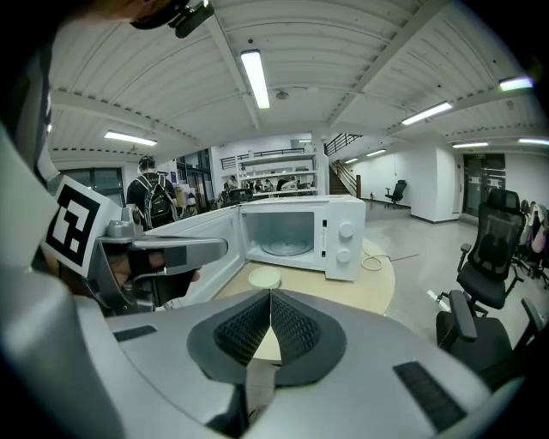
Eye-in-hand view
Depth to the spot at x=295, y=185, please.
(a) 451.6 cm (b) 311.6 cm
b
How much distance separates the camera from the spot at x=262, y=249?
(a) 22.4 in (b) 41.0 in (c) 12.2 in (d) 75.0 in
a
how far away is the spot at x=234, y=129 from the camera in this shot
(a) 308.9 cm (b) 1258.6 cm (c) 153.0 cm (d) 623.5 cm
a
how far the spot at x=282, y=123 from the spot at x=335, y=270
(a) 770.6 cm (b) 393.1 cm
b
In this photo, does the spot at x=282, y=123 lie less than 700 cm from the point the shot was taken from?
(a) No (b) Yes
b
